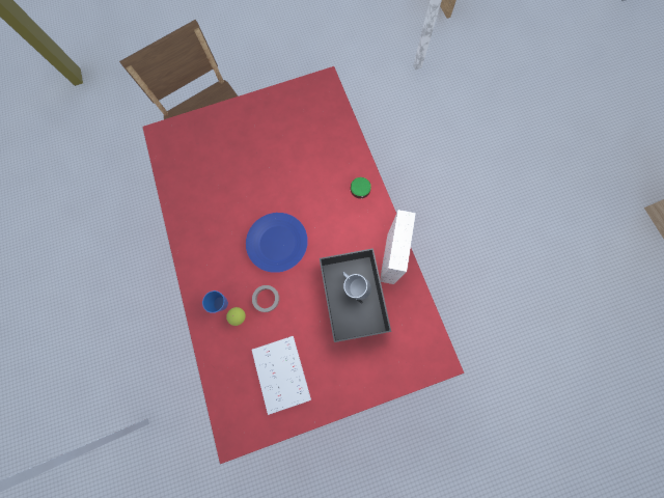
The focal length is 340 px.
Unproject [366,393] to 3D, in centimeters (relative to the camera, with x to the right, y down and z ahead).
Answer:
(12.5, 52.3, 121.0)

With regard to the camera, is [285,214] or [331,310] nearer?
[331,310]

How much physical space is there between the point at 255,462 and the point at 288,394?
3.382 ft

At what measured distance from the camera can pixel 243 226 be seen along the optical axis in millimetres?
1385

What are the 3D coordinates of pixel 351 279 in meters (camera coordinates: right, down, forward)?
(0.072, 0.115, 1.255)

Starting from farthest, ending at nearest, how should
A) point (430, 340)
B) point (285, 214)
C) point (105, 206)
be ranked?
point (105, 206) → point (285, 214) → point (430, 340)

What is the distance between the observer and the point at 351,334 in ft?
4.134

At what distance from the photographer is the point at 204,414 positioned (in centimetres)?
198.4

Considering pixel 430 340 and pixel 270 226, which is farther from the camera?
pixel 270 226

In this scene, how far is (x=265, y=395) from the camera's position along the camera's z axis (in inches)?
47.42

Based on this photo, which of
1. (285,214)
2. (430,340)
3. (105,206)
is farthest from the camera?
(105,206)

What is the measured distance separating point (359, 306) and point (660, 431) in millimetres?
2007

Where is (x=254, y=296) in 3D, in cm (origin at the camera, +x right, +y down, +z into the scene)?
(-29.7, 18.1, 128.7)

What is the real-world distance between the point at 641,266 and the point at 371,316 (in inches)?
78.53

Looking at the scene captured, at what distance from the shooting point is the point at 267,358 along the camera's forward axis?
4.056 feet

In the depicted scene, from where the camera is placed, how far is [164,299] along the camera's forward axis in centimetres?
216.4

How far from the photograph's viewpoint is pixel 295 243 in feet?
4.446

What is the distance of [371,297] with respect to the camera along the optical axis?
129.2 centimetres

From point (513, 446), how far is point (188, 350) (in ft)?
6.503

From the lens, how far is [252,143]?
4.856ft

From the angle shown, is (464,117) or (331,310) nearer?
(331,310)

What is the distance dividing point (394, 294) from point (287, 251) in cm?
45.4

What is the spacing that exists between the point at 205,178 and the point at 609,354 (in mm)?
2444
